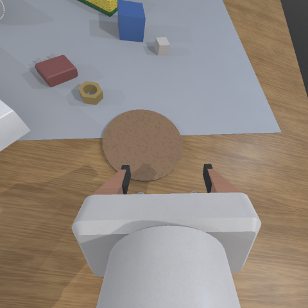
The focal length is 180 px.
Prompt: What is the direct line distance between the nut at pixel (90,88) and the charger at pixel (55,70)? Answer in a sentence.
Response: The segment joining the nut at pixel (90,88) and the charger at pixel (55,70) has a length of 4.4 cm.

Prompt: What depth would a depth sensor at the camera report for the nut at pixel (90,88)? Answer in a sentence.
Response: From where the picture was taken, the nut at pixel (90,88) is about 25.5 cm away.

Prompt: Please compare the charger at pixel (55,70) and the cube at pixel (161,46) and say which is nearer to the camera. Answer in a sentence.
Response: Of the charger at pixel (55,70) and the cube at pixel (161,46), the one in front from the camera's view is the charger.

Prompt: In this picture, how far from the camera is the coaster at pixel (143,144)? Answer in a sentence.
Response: Seen from the camera, the coaster at pixel (143,144) lies at a depth of 23.5 cm.

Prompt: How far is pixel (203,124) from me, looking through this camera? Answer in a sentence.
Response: The estimated depth of pixel (203,124) from the camera is 26.8 cm.

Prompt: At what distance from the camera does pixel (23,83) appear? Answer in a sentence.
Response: The distance between the lens and pixel (23,83) is 24.9 cm.

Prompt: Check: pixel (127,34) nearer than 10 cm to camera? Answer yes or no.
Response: No

